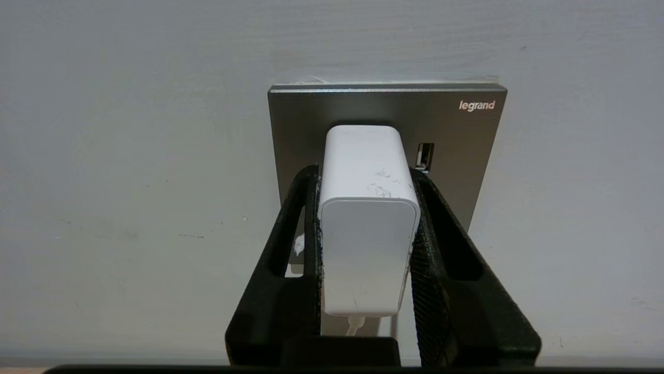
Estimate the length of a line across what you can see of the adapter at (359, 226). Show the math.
Physical size ≈ 2.9 cm
Opposite edges: (320, 226), (417, 226)
Size in pixels = 417 − 320 = 97 px
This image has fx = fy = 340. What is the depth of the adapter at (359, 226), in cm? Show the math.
Depth = focal length × physical size / size in pixels = 340 × 2.9 / 97 = 10.2 cm
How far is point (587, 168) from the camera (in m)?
0.161
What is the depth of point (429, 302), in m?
0.085
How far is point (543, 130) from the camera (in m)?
0.150
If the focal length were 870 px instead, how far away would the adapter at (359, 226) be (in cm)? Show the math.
Depth = focal length × physical size / size in pixels = 870 × 2.9 / 97 = 26.0 cm
